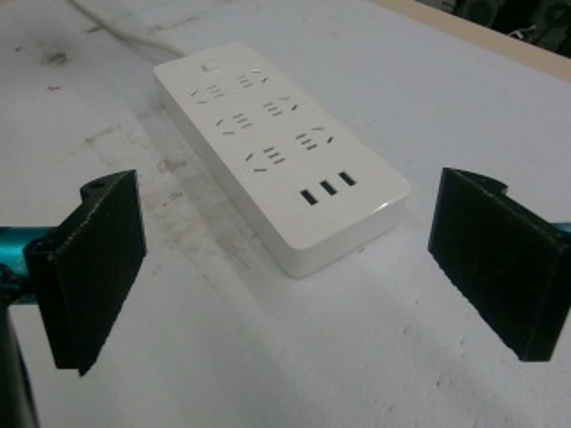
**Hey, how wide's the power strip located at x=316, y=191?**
I'd estimate 9cm.

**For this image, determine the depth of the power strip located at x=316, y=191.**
Its depth is about 22cm.

